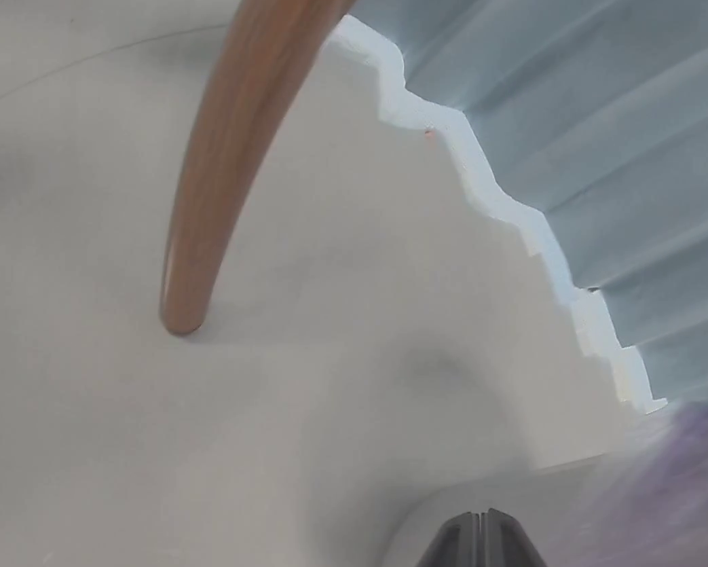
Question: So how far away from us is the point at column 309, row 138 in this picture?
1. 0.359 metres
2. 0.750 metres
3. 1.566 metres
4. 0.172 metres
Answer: 1

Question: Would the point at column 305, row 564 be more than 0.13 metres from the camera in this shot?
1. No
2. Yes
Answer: 2

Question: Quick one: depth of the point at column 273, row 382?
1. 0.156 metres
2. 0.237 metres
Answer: 2

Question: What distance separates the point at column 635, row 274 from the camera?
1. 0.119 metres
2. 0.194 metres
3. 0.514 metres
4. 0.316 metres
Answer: 3

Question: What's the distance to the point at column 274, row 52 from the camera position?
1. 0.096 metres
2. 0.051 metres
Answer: 1

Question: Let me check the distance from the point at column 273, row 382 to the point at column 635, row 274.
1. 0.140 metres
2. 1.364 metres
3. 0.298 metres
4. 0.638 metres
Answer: 4

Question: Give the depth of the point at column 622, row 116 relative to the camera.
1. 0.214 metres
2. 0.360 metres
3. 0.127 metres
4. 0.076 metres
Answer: 2

